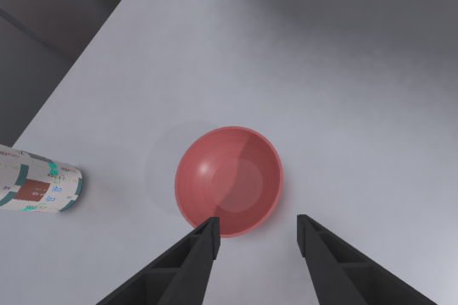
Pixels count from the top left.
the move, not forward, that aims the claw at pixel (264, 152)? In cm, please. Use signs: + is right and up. (0.8, 2.8)
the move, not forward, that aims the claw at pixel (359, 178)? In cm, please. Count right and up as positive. (10.9, 0.1)
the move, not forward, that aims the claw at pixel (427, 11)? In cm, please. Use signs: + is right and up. (21.6, 20.1)
